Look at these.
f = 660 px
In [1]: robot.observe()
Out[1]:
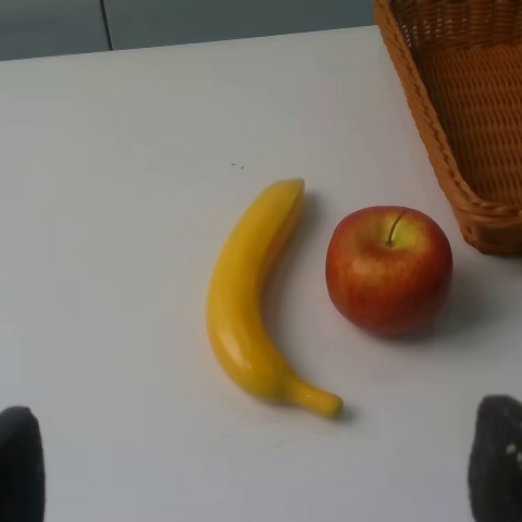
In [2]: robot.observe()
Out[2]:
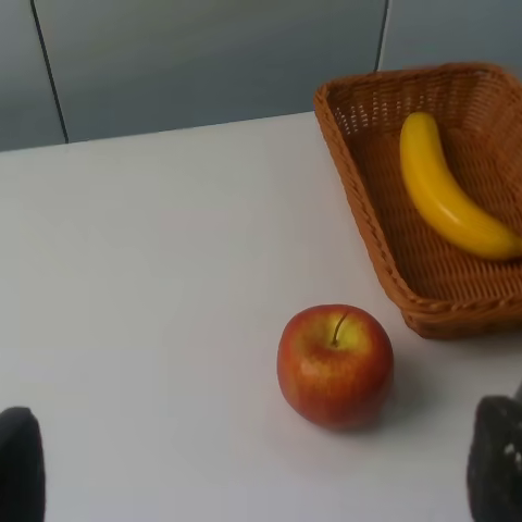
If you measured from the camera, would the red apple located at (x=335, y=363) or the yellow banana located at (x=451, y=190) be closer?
the red apple
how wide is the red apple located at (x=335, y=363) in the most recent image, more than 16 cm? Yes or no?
no
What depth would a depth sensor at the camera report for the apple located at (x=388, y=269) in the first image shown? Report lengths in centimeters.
39.0 cm
